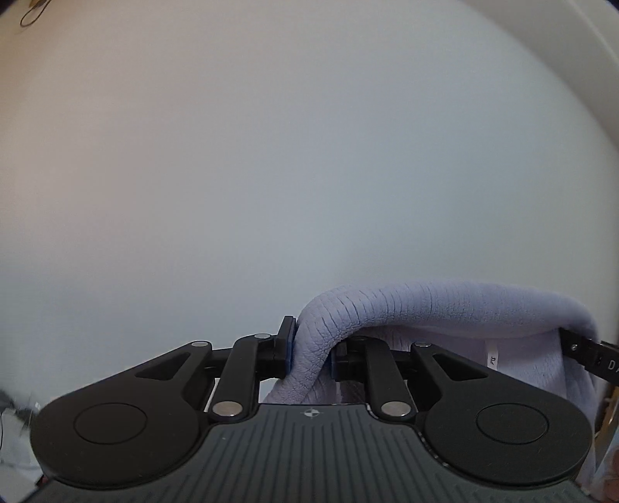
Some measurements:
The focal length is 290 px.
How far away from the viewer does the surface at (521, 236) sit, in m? 0.571 meters
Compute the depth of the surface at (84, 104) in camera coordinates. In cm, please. 32.7 centimeters
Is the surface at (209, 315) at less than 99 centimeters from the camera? yes
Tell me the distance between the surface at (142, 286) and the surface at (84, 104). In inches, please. 13.3 inches
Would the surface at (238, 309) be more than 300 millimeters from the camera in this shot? yes
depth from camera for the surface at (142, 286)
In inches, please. 15.8 inches
